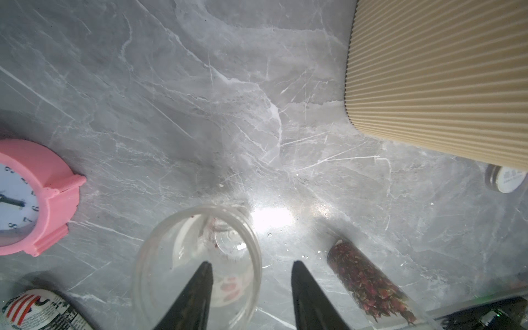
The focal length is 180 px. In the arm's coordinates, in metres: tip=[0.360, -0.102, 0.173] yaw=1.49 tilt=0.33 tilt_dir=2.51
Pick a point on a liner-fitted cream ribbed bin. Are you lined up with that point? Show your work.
Liner-fitted cream ribbed bin: at (437, 85)
Spot straight below the gripper: (234, 183)
Offset right in the image: about 0.144 m
Offset up in the image: about 0.098 m
Image right, in the arm's axes = (cos(yaw), sin(yaw)) = (cos(1.49), sin(1.49)) = (0.081, 0.997)
Image up, in the arm's axes = (-sin(yaw), cos(yaw)) = (-0.997, 0.081)
Move = offset right * image right + offset up * image up = 0.144 * (0.081, 0.997) + 0.098 * (-0.997, 0.081) = (-0.086, 0.152) m
New position = tip + move = (0.360, -0.102) + (-0.086, 0.152) = (0.274, 0.050) m
Distance to move = sqrt((-0.086)^2 + 0.152^2) = 0.175 m
Lined up (within 0.02 m)? 0.175 >= 0.02, so no
